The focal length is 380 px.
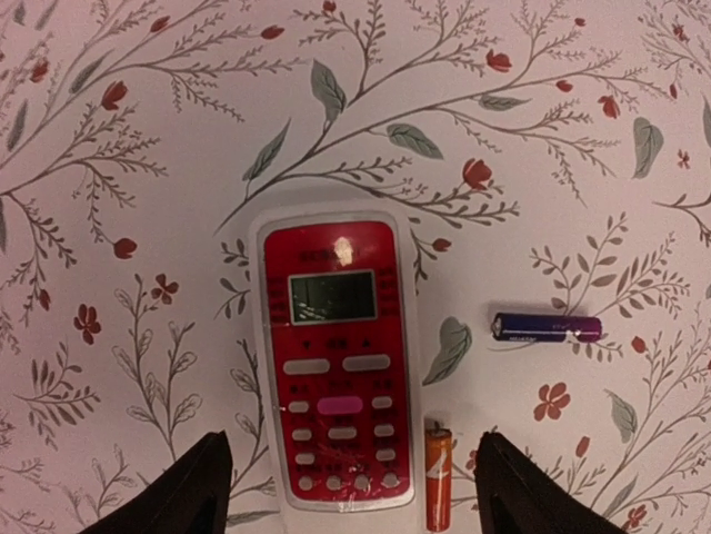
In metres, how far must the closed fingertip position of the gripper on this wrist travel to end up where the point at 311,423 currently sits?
0.026

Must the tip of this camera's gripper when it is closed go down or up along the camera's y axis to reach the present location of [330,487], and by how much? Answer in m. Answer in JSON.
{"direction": "down", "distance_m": 0.024}

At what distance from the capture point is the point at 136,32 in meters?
0.145

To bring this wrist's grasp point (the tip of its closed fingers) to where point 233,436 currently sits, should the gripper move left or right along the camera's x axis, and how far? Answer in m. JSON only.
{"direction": "left", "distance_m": 0.047}

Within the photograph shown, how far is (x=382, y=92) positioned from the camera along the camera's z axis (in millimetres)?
137

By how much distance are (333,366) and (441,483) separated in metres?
0.062

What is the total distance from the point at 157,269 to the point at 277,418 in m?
0.075

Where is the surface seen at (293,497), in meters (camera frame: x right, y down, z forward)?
(-0.021, 0.083, 0.115)

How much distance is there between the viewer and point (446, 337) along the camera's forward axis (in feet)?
0.432

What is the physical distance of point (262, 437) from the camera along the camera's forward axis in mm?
132

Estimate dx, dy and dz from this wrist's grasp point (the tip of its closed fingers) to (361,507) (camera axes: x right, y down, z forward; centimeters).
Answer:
(0.3, 3.4, 2.2)

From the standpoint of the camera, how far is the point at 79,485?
0.134m

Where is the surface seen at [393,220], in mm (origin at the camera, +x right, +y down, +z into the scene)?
(13, -13, 119)

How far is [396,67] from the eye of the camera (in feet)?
0.452

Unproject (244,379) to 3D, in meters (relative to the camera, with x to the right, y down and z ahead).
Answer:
(-0.040, 0.045, 0.134)

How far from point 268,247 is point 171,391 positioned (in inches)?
2.93

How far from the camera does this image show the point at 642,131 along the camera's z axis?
0.132 m

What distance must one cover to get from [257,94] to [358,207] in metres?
0.063

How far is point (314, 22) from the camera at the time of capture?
14.0 centimetres

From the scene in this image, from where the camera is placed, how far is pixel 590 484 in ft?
0.411

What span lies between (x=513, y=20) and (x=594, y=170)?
0.251ft

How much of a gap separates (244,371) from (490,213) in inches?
4.27
